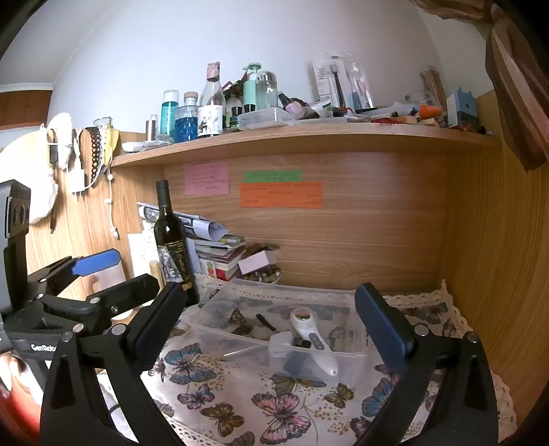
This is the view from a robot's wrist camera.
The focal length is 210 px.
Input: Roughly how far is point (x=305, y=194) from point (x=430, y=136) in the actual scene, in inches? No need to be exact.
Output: ~12 inches
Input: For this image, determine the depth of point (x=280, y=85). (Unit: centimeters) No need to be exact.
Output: The depth is 44 centimeters.
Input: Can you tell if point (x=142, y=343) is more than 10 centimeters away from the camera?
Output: No.
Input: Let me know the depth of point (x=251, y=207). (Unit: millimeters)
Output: It's about 527 millimeters away.
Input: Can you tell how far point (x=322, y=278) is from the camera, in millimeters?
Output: About 510 millimeters from the camera.
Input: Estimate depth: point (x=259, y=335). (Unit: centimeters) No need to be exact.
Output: Point (x=259, y=335) sits about 34 centimeters away.
